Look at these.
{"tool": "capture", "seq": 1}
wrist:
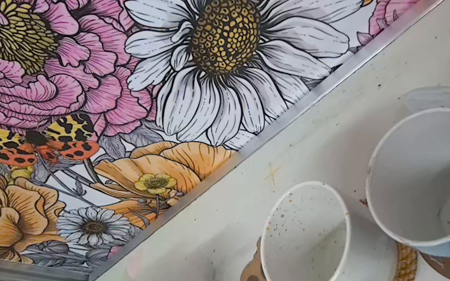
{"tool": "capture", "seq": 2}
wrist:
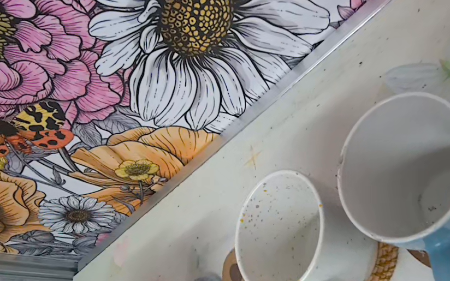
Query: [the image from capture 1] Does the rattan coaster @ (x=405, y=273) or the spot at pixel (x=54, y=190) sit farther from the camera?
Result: the spot at pixel (x=54, y=190)
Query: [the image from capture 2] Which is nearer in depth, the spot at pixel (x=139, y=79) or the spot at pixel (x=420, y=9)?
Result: the spot at pixel (x=420, y=9)
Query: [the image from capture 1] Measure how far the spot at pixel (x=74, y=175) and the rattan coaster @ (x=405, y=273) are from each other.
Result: 19.6 in
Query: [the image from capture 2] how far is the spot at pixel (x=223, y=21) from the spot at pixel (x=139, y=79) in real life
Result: 5.0 in
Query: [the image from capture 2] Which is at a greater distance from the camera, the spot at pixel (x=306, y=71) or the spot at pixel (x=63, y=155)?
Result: the spot at pixel (x=63, y=155)
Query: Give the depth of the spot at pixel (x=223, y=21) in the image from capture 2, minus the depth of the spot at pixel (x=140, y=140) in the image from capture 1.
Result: -5.1 in
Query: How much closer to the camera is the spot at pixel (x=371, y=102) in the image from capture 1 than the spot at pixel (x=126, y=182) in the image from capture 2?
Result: 10.2 in
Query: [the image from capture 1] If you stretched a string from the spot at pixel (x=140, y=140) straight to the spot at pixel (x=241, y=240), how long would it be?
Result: 8.1 in
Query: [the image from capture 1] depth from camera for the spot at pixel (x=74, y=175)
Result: 24.1 in
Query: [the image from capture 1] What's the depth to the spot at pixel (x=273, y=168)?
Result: 19.2 in
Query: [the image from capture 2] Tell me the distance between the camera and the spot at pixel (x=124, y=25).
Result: 17.0 in
